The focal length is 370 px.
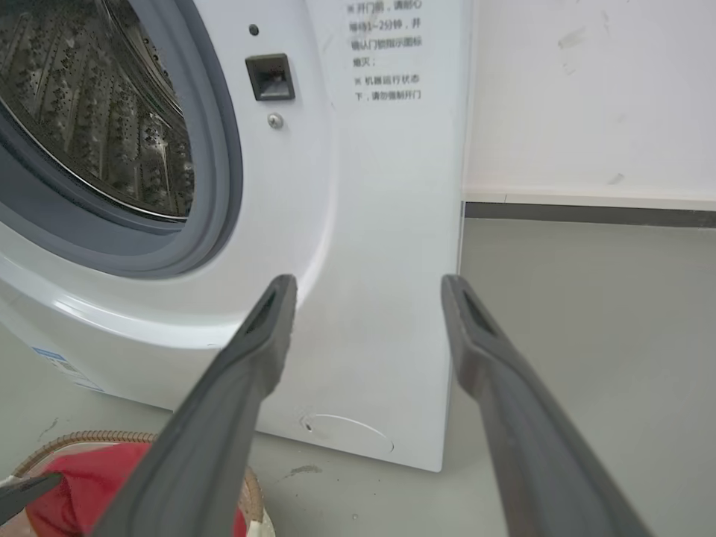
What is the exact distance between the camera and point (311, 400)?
396 mm

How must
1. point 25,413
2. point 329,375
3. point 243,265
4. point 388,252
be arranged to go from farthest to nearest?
point 25,413, point 329,375, point 243,265, point 388,252

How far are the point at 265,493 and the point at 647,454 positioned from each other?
0.502m

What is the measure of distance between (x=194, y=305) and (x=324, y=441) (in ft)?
0.819

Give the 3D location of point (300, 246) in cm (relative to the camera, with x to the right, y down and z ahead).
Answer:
(-4.1, -1.6, 26.2)

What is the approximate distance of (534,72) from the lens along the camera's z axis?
650mm

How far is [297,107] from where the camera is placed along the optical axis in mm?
196

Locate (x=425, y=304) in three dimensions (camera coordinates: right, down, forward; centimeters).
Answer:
(4.5, 2.4, 24.6)

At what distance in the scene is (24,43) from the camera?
0.470 meters

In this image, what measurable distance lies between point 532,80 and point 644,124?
22.0 cm

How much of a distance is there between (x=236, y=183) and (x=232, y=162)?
0.016 metres

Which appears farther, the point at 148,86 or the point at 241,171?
the point at 148,86

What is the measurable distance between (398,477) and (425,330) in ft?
1.036

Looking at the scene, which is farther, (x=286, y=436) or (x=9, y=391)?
(x=9, y=391)

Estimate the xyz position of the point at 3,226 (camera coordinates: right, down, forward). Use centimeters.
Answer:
(-36.4, -4.3, 36.3)

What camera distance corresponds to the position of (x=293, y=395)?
1.306 feet

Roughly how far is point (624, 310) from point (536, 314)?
0.148 metres

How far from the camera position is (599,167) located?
0.722 metres

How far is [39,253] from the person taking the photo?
1.241 feet

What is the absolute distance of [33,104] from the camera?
486 millimetres

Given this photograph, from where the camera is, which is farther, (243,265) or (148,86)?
(148,86)

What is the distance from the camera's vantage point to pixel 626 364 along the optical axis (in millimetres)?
550

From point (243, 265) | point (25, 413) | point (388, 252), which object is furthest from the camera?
point (25, 413)
